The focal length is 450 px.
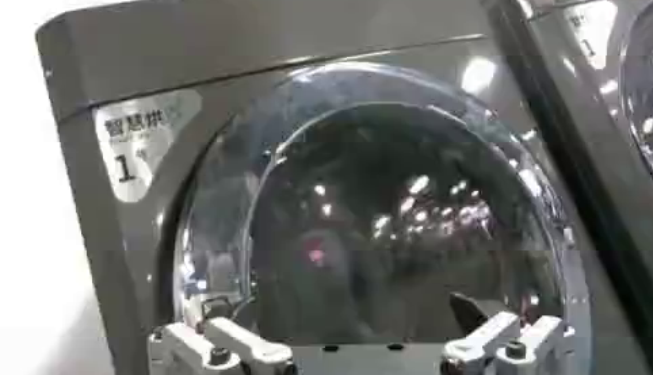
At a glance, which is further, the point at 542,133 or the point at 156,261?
the point at 542,133

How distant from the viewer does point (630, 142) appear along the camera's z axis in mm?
740

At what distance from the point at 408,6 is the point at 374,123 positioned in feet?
0.81

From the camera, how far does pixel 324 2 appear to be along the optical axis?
2.159 ft

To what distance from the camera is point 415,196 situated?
59.7cm

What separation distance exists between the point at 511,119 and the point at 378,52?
0.788 ft

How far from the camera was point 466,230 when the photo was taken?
22.95 inches

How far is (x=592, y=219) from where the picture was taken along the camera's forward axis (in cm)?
70.9

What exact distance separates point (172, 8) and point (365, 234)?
0.38 meters

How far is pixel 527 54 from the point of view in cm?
77.5

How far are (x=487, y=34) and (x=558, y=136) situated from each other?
0.21 m

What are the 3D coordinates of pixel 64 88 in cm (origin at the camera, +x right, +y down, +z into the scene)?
(-31.0, -11.7, 53.3)

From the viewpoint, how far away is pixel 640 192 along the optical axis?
70.9cm

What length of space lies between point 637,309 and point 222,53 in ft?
2.36

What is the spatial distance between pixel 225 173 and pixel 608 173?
23.81 inches

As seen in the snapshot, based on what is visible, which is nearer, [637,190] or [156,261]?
[156,261]

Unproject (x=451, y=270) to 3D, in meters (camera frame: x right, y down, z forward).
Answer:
(0.162, 0.107, 0.572)

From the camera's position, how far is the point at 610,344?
24.95 inches

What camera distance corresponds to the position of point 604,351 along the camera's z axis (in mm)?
627

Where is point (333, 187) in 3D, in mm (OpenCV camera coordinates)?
(10, 0, 593)
